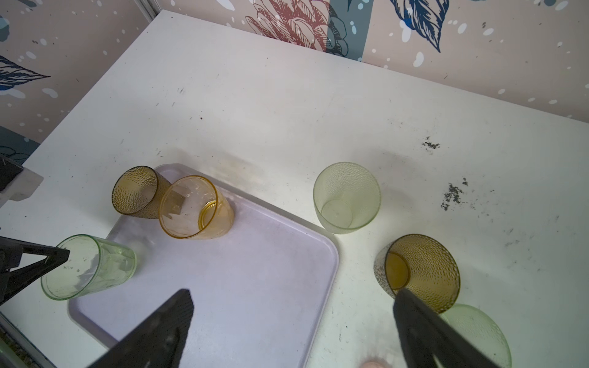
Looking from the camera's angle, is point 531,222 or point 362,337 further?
point 531,222

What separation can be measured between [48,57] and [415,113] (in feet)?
2.720

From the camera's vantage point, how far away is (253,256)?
1.109 feet

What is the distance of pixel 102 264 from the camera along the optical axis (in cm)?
27.4

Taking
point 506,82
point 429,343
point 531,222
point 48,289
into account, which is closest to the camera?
point 429,343

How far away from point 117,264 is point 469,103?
0.654m

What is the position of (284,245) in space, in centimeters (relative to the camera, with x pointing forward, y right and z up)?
(33.9, -1.5, -9.9)

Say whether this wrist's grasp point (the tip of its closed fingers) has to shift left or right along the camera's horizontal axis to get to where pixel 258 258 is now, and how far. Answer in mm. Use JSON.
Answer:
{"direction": "left", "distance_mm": 57}

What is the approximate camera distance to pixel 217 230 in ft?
1.001

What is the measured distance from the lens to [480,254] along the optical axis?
310 millimetres

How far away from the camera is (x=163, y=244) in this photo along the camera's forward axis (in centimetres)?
35.9

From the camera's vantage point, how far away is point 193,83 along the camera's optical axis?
0.486m

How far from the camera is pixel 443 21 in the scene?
14.08 inches

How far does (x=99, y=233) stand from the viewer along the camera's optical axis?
381 mm

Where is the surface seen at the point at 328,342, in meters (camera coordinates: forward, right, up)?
(0.291, 0.048, -0.214)

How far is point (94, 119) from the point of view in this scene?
0.480 m

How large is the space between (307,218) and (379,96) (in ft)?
0.913

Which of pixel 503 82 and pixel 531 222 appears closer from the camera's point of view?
pixel 531 222

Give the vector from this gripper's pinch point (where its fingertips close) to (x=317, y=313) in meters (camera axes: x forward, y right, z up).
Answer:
(0.208, 0.035, -0.131)

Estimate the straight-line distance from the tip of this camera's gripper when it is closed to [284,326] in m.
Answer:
0.254

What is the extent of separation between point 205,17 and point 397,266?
2.381 feet

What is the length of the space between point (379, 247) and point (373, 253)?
0.013 meters

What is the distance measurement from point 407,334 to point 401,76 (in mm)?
476

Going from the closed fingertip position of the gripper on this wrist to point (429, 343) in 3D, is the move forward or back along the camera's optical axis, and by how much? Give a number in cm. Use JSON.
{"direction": "back", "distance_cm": 2.3}

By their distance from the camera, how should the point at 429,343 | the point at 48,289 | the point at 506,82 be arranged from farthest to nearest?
the point at 506,82
the point at 48,289
the point at 429,343

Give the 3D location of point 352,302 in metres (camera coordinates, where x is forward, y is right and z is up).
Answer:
(0.305, 0.087, -0.168)

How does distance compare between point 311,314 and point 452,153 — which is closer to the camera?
point 311,314
